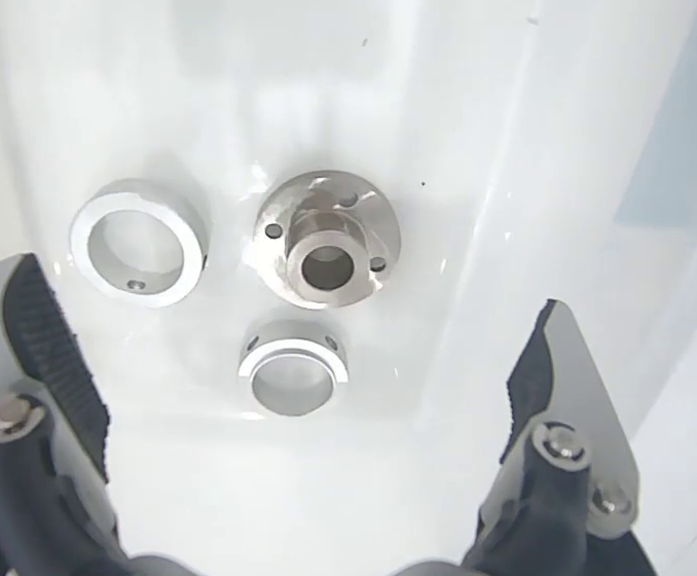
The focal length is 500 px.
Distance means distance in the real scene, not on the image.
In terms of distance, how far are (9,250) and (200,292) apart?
0.264ft

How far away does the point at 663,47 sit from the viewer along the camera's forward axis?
0.538 feet

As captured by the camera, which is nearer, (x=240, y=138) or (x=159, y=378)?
(x=240, y=138)

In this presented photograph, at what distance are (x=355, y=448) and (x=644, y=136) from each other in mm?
187

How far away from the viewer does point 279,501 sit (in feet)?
0.916

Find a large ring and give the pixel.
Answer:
(86, 242)

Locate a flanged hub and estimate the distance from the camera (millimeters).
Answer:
(369,237), 178 millimeters

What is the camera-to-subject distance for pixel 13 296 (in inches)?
3.51

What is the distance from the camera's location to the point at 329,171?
0.587 feet

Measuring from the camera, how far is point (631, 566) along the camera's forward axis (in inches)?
3.12

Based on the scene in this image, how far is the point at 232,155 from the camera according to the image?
0.572ft

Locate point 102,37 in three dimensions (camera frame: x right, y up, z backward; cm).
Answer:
(-8.0, 8.2, -15.0)

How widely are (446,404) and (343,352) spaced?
0.199 ft

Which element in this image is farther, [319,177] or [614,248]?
[614,248]

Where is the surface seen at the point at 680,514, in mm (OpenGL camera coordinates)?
(993, -679, -1541)

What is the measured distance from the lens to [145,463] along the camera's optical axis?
0.257 meters

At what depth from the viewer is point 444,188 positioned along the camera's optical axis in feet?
0.612

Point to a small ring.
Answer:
(294, 348)

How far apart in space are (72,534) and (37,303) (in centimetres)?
5.1

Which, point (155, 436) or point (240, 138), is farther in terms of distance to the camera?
point (155, 436)
